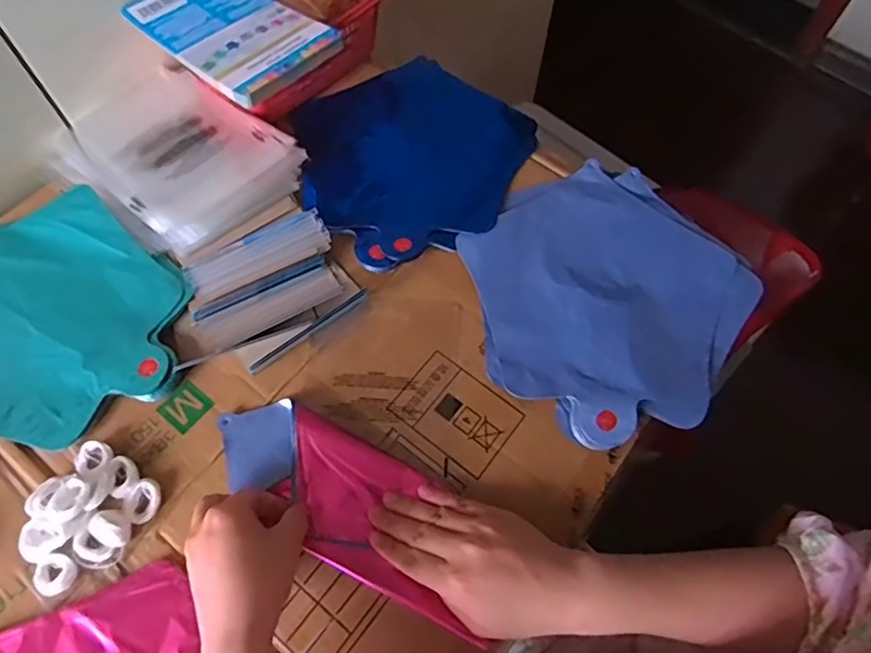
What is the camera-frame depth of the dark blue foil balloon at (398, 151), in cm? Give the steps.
Edge pixels: (304, 208), (530, 117)
Real span across the view ≈ 23.5 cm
Apparent span = √((530 − 304)² + (208 − 117)²) = 244 px
Focal length ≈ 590 px
Depth = focal length × real span ÷ apparent span = 590 × 23.5 ÷ 244 = 56.8 cm
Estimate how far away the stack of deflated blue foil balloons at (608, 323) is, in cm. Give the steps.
Edge pixels: (467, 233), (694, 427)
Real span across the view ≈ 26.0 cm
Apparent span = √((694 − 467)² + (427 − 233)²) = 299 px
Depth = focal length × real span ÷ apparent span = 590 × 26.0 ÷ 299 = 51.3 cm
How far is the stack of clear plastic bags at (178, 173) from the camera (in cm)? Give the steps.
Edge pixels: (104, 103), (246, 221)
Real span across the view ≈ 17.8 cm
Apparent span = √((246 − 104)² + (221 − 103)²) = 185 px
Depth = focal length × real span ÷ apparent span = 590 × 17.8 ÷ 185 = 56.8 cm
